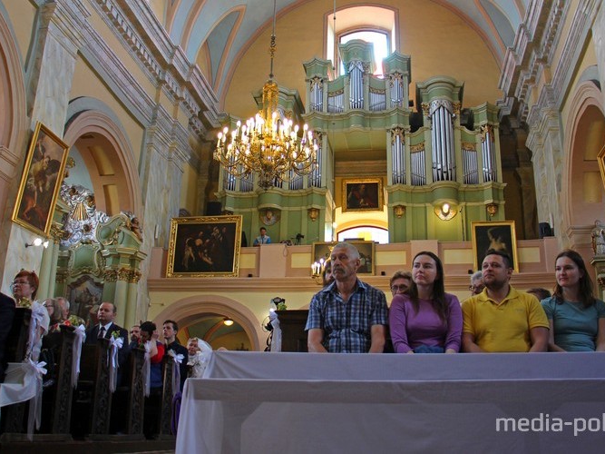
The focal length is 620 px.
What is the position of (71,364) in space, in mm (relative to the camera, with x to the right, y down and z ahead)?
(-1852, 1100, 5001)

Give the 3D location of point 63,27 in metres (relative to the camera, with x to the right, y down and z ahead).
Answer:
(-3.71, -3.10, 9.72)

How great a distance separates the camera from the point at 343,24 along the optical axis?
18.3 meters

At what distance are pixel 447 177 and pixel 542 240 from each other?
9.51 ft

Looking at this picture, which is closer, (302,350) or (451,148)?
(302,350)

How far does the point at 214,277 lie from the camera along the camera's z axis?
13200 mm

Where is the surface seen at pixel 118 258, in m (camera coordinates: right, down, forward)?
(-3.56, 0.61, 12.09)

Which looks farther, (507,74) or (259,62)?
(259,62)

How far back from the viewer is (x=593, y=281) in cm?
1087

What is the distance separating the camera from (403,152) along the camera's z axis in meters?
15.0

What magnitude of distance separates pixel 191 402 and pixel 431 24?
17.1 m

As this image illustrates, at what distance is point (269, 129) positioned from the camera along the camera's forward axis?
9.53 metres

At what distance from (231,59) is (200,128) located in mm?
2638

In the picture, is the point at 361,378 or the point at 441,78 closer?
the point at 361,378

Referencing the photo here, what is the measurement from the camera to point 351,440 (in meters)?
1.88

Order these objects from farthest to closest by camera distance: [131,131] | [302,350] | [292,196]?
[292,196] → [131,131] → [302,350]

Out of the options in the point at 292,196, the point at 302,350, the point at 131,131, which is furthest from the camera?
the point at 292,196

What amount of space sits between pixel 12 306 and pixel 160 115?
9.81 m

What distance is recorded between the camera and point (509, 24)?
1526 centimetres

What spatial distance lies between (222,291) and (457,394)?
37.8 ft

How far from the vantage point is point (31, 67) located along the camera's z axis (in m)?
9.06

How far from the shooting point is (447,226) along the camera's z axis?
1445 centimetres

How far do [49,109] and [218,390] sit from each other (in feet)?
27.7
